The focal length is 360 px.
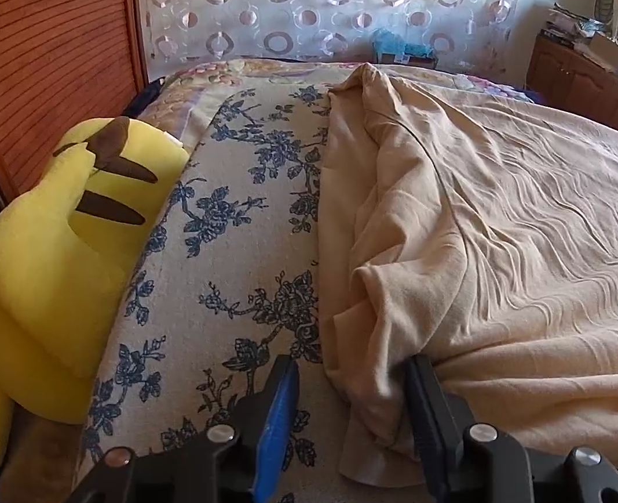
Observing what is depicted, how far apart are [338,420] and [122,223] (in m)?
0.34

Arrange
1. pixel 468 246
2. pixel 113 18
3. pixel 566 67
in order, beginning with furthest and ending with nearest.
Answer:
pixel 566 67 > pixel 113 18 > pixel 468 246

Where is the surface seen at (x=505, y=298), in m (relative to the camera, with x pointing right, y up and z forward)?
(0.076, -0.018, 0.122)

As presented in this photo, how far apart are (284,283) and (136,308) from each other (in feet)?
0.22

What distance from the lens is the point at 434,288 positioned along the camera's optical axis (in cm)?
11.2

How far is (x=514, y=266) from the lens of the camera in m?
0.13

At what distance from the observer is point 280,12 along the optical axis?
160.4 centimetres

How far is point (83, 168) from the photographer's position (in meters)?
0.32

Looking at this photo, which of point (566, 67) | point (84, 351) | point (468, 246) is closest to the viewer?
point (468, 246)

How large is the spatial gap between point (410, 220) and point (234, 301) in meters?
0.08

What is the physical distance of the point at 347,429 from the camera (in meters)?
0.11

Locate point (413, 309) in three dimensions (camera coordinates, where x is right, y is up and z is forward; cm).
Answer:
(3.3, -1.8, 10.8)

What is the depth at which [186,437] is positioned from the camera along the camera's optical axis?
0.349 feet

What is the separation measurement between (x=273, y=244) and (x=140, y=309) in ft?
0.23

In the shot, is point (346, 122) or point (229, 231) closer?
point (229, 231)

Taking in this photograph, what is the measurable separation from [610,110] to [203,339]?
6.350ft

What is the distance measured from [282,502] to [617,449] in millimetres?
116

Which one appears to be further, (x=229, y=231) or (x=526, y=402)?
(x=229, y=231)

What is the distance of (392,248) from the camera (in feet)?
0.44

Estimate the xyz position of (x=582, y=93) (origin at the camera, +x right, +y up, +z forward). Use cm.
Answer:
(140.7, 88.2, 134.0)

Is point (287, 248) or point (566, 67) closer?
point (287, 248)

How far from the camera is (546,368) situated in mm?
100

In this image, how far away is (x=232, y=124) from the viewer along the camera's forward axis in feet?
0.88
